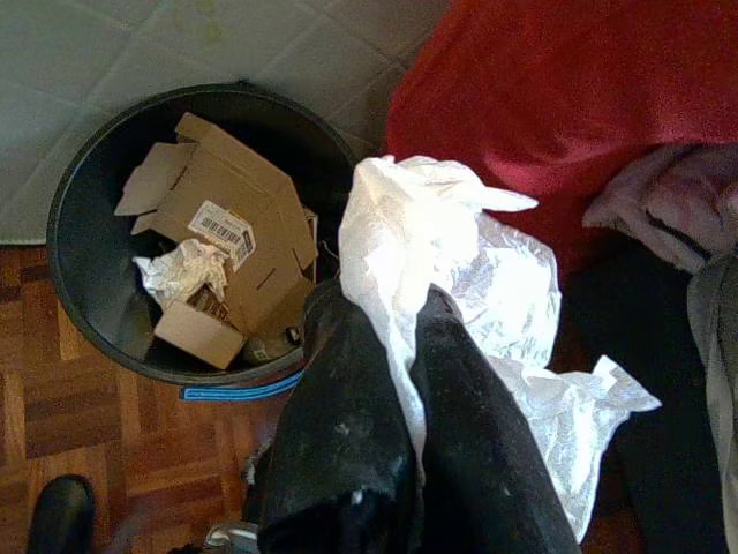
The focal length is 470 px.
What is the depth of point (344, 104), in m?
0.551
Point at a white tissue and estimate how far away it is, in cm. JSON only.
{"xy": [173, 276], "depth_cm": 58.3}
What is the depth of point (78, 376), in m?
0.661
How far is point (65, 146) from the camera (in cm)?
51.1
